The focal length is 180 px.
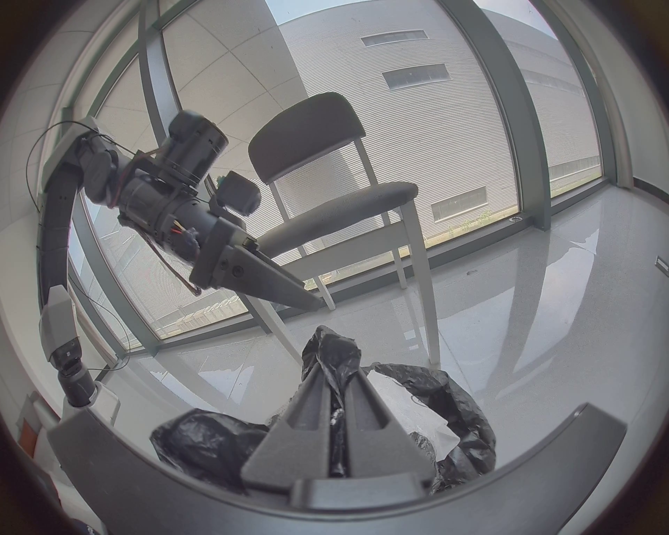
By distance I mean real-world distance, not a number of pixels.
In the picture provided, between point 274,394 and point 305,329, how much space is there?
30.7cm

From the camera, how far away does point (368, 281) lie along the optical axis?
2.604ft

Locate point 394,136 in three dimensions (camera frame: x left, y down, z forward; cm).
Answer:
(-25.2, -54.6, 62.3)

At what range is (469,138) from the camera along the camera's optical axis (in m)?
0.586

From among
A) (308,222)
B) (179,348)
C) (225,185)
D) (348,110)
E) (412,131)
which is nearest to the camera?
(225,185)

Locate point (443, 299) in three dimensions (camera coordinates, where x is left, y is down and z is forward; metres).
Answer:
(-0.398, 0.112, 0.590)

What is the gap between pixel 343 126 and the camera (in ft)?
1.602

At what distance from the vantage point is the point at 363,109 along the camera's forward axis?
0.585 m

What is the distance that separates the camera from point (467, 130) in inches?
22.45

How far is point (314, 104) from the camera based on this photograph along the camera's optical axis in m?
0.464

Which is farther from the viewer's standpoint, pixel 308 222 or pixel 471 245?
pixel 471 245

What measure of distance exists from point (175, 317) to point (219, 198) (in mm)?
1474

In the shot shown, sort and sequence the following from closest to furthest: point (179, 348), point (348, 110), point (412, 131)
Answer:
1. point (348, 110)
2. point (412, 131)
3. point (179, 348)

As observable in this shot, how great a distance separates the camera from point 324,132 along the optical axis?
19.73 inches

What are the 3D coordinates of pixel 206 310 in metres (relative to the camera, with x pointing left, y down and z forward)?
(0.813, 0.269, 0.995)

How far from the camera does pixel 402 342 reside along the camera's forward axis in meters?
0.515

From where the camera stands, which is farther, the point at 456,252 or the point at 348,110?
the point at 456,252

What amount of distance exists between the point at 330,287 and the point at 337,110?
725mm

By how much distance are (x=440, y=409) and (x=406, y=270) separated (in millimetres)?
660

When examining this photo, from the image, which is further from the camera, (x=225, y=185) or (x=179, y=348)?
(x=179, y=348)

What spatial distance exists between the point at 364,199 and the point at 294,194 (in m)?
0.524

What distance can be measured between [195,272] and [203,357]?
111.1 cm

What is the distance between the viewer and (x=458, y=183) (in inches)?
26.77
